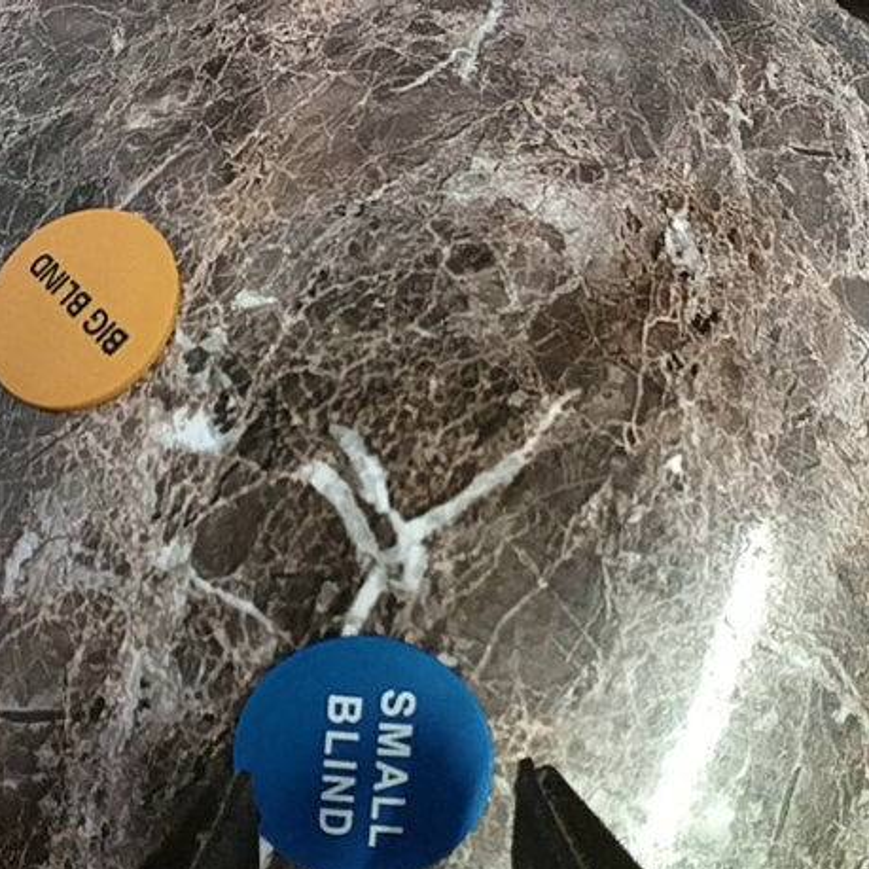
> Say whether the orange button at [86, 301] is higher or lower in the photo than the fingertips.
In the photo, the orange button at [86, 301] appears higher than the fingertips.
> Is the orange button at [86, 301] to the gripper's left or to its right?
Going by the photo, left.
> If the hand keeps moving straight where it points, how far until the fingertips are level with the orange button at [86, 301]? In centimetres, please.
Estimated 7.1 cm.
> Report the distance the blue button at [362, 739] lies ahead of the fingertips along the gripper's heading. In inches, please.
Approx. 0.6 in.
